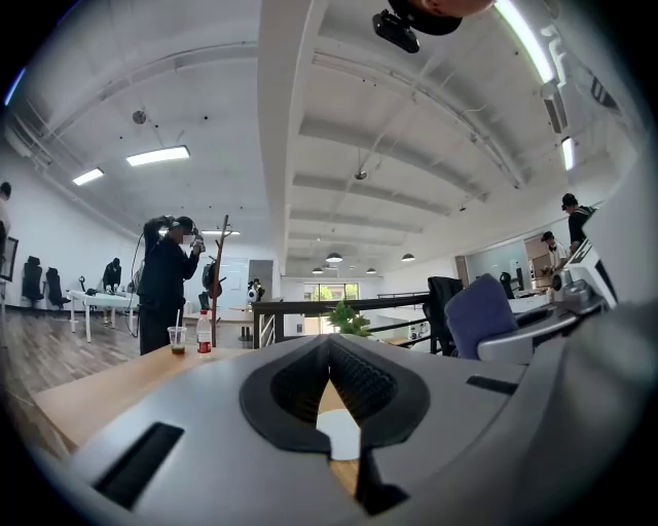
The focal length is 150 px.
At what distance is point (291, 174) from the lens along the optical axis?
323.1cm

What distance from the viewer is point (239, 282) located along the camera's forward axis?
5058 mm

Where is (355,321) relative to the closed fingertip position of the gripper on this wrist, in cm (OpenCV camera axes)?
(12.2, 23.9, 59.7)

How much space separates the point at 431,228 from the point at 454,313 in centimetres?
710.5

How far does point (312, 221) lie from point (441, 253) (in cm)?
522.4

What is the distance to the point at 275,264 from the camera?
225.41 inches

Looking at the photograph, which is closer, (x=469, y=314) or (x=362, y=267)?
(x=469, y=314)

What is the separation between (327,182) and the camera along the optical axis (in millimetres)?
3689

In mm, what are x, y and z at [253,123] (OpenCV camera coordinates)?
(-1252, -2298, 1962)

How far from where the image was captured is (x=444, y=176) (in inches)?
114.60

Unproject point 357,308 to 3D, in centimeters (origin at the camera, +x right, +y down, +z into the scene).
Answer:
(22.1, 36.9, 112.9)

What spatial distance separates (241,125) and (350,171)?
2.44m

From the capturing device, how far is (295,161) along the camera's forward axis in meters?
2.98

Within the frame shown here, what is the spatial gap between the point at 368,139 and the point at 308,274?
5.32 metres

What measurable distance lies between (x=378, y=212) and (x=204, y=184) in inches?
207.31

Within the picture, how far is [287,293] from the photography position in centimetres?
615.0

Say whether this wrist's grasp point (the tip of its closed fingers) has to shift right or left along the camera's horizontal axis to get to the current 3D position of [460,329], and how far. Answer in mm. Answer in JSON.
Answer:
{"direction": "right", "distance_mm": 133}

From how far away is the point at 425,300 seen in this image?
1.21 m

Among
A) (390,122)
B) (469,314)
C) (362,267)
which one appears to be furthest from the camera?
(362,267)

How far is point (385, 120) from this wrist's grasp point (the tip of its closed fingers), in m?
3.13

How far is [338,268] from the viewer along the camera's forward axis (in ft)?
22.49

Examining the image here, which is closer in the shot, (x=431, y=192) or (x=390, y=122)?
(x=390, y=122)

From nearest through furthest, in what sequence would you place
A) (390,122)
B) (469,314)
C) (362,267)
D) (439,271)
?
1. (469,314)
2. (390,122)
3. (439,271)
4. (362,267)

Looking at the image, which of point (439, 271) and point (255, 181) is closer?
point (255, 181)

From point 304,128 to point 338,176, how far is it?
1565 mm

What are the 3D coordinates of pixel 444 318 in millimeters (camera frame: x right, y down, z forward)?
(921, 467, 1014)

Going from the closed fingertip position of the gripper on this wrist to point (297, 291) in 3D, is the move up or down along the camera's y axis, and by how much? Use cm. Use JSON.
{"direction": "down", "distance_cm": 124.2}
